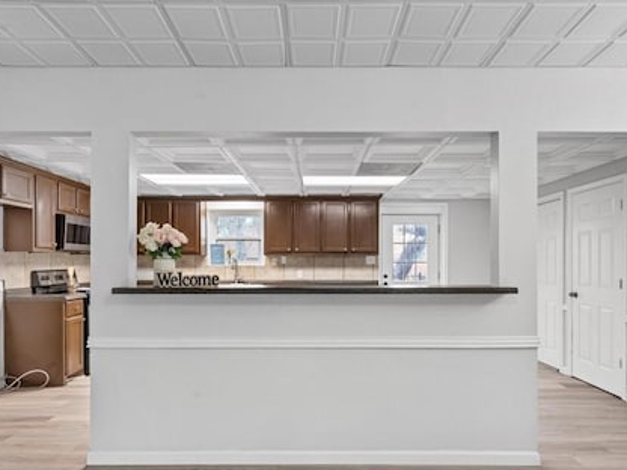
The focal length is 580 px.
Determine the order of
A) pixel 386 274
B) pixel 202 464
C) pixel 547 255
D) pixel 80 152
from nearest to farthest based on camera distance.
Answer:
pixel 202 464, pixel 80 152, pixel 547 255, pixel 386 274

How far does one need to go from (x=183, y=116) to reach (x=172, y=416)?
181 cm

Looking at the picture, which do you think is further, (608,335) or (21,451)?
(608,335)

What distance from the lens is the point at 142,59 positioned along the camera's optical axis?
134 inches

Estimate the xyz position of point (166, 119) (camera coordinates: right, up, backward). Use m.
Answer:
(-0.89, 0.69, -3.55)

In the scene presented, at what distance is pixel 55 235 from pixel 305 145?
3111mm

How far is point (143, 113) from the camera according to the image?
3.55 m

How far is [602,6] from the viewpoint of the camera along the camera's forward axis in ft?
8.90

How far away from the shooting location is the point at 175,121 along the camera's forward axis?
355cm

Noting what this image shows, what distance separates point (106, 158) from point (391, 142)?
222cm

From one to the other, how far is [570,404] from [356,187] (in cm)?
358

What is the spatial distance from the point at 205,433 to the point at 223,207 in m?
5.27

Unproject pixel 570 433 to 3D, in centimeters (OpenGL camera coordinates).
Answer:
(186, -144, -415)

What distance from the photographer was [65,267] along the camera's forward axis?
7.24m

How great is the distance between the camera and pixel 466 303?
351 centimetres

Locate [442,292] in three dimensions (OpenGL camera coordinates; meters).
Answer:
(0.77, -0.35, -3.45)

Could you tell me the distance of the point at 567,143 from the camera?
490 centimetres

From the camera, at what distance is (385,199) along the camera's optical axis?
29.3ft

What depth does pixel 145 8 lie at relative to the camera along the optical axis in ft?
8.97

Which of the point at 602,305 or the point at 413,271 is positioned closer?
the point at 602,305

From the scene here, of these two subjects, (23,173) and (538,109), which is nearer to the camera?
(538,109)

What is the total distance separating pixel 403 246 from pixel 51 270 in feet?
16.5

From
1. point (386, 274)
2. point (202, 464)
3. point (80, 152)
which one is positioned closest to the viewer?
point (202, 464)
